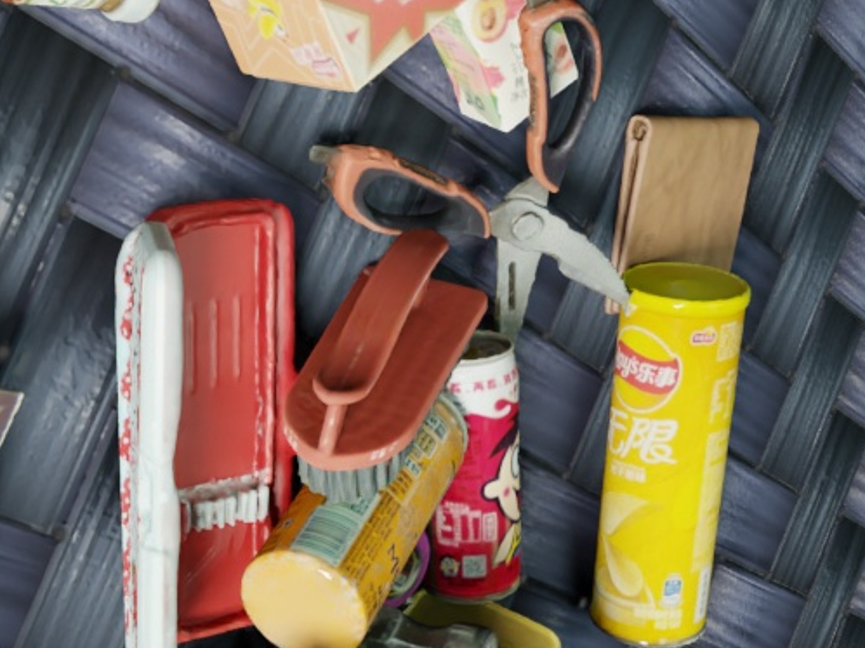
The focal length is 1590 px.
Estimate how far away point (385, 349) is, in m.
0.68
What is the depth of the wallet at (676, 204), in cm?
92.0
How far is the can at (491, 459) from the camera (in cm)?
81.6
